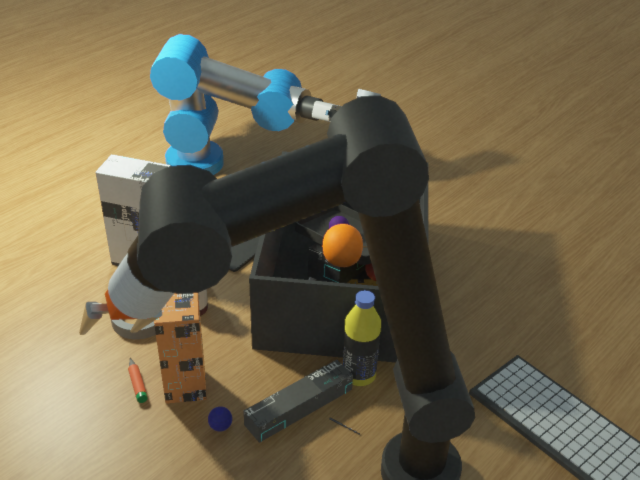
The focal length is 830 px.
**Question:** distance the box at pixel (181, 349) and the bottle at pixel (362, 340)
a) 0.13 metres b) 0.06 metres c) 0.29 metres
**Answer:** c)

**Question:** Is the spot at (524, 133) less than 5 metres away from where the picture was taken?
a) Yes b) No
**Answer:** a)

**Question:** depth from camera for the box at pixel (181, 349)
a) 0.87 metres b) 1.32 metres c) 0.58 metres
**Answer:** b)

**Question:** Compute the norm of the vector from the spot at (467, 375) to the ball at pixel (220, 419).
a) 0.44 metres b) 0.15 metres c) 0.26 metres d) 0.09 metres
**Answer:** a)

